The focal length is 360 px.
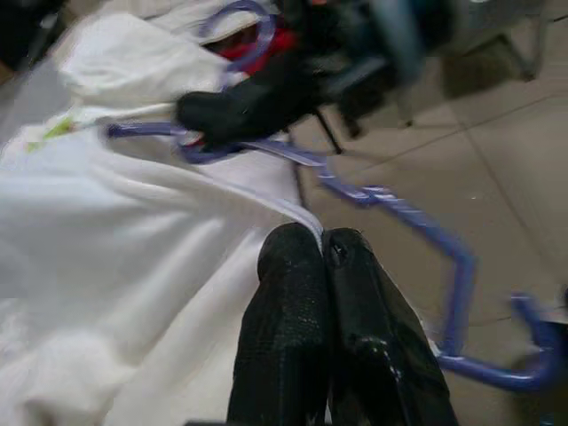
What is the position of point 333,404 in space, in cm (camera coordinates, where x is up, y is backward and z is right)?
(-3.4, -6.5, 0.8)

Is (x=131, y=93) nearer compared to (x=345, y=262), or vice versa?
(x=345, y=262)

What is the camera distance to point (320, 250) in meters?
0.08

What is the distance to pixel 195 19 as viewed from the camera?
0.44 m

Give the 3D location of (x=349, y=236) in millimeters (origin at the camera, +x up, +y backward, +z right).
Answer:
(-5, -83, 14)

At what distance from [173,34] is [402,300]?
45.0 centimetres

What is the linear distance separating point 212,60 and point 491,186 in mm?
857

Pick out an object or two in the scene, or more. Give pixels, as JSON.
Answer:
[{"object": "white garment", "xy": [106, 231]}]

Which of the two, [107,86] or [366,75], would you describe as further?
[107,86]

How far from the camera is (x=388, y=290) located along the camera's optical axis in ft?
0.22

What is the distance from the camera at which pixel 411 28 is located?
16.0cm

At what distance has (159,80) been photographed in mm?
379

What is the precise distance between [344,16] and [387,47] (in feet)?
0.08

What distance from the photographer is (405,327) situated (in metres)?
0.06

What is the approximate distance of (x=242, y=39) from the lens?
44.8cm

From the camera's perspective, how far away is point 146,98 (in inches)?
15.50

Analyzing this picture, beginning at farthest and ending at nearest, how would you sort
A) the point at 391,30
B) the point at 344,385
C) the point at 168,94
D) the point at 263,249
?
1. the point at 168,94
2. the point at 391,30
3. the point at 263,249
4. the point at 344,385

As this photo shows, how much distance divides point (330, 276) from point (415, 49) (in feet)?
0.44
